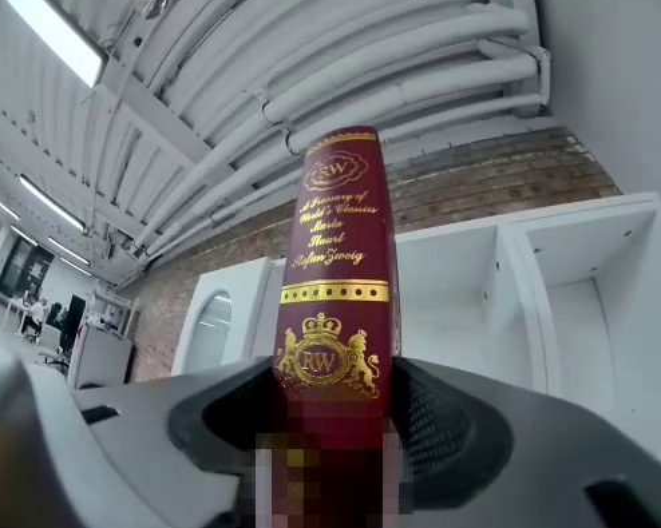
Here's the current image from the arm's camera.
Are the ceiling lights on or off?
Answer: On
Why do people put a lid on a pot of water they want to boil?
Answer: A lid traps heat, so the water boils sooner.
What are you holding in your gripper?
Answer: A dark red book
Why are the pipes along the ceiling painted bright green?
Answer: The pipes along the ceiling are white, not green.
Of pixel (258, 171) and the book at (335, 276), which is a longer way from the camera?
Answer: pixel (258, 171)
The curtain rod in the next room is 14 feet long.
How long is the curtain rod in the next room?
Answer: 14 feet
